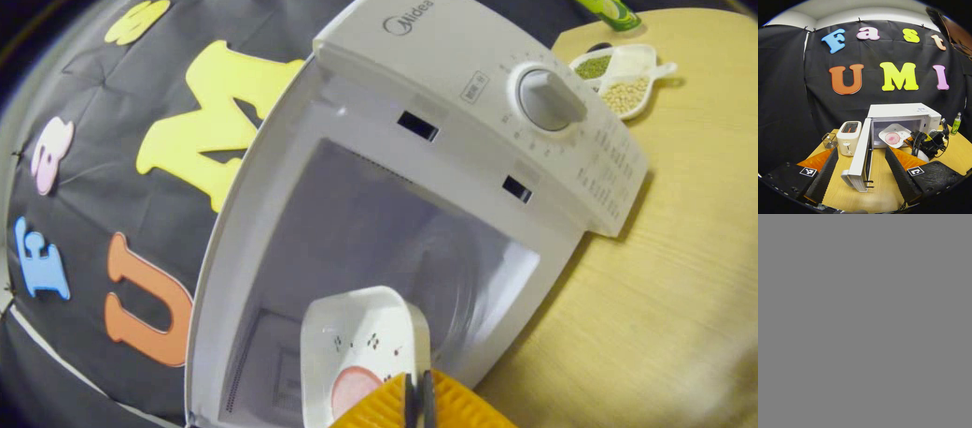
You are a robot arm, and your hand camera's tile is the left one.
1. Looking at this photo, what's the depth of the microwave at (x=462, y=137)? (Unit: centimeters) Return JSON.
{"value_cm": 16.5}
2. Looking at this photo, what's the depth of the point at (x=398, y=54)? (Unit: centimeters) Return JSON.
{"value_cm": 12.3}
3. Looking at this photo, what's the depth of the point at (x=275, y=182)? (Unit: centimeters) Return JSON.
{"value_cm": 15.7}
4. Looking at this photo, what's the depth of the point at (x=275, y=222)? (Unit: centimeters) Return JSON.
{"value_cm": 16.2}
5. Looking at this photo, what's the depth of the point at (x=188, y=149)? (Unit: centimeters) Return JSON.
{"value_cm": 51.8}
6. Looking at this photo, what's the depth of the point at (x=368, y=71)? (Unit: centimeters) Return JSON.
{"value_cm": 13.3}
